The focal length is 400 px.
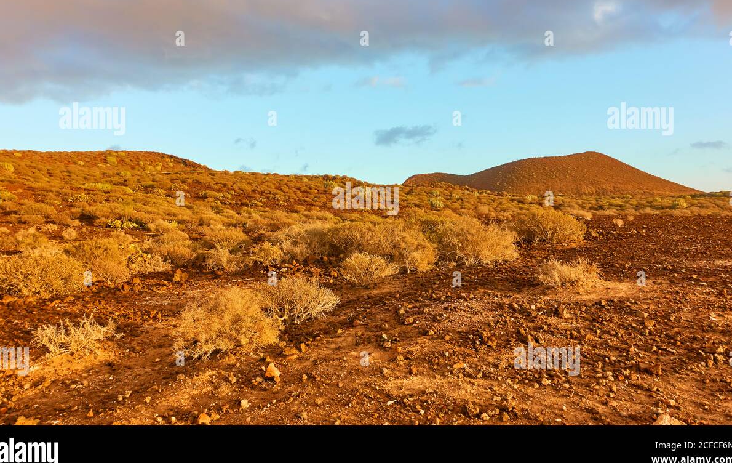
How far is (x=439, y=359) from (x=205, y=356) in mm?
2764

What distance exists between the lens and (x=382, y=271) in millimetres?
8359

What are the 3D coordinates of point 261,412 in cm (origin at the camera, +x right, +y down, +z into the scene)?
(-94, 162, 364)

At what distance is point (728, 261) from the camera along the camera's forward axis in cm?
812

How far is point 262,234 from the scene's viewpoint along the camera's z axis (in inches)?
529

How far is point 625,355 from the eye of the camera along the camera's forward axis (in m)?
4.45

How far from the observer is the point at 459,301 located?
6520 mm

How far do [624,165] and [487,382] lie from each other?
81876 millimetres

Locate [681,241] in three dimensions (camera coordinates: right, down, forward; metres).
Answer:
(8.31, 0.27, 10.66)

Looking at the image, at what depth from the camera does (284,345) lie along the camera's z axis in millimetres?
5214

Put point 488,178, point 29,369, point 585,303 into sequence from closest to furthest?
point 29,369
point 585,303
point 488,178

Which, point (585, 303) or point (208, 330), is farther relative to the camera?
point (585, 303)

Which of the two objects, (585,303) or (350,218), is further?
(350,218)

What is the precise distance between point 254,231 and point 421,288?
28.5 ft

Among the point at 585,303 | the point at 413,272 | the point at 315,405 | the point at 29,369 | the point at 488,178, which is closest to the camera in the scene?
the point at 315,405

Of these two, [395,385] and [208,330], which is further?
[208,330]

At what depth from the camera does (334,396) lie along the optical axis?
3.87 metres

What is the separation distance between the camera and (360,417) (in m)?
3.49

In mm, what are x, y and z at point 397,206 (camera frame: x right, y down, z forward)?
(1948, -1568, 25335)

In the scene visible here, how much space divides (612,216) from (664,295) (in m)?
14.3

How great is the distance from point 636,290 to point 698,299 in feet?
2.61

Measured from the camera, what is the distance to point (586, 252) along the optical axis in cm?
995

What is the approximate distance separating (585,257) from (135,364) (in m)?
9.07
